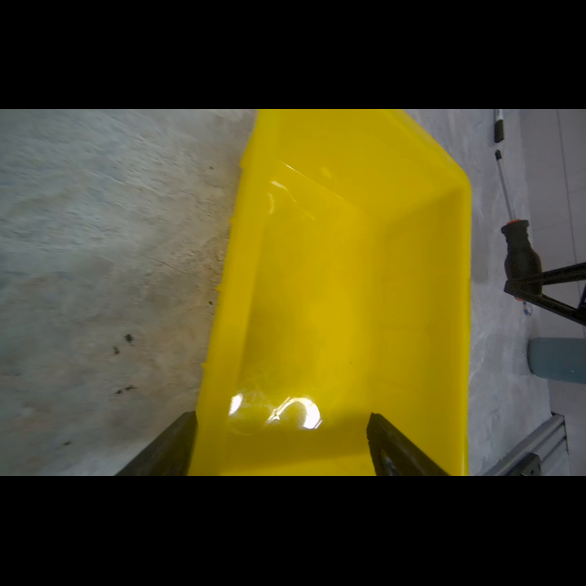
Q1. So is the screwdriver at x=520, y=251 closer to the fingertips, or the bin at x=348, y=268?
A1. the bin

